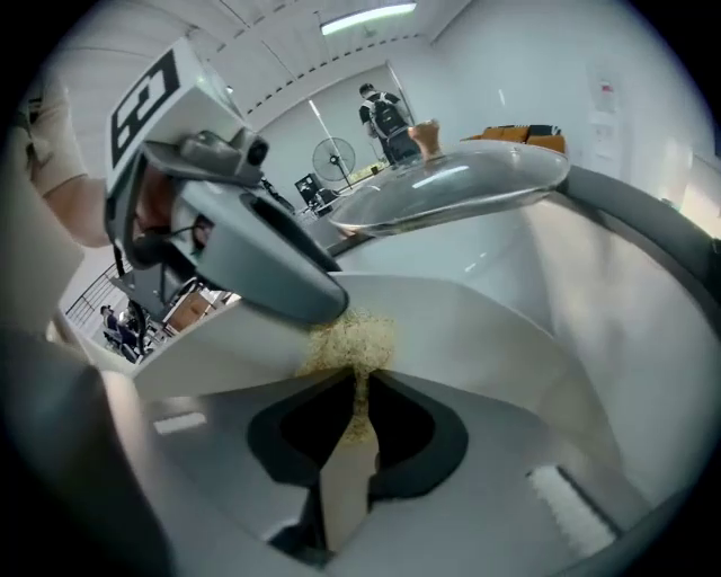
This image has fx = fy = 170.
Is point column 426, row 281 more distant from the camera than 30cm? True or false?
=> false
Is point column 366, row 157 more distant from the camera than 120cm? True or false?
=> true
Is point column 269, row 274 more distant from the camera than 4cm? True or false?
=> true
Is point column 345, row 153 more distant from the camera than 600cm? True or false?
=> false
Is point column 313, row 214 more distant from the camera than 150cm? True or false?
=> true
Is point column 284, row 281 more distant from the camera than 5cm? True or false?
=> true
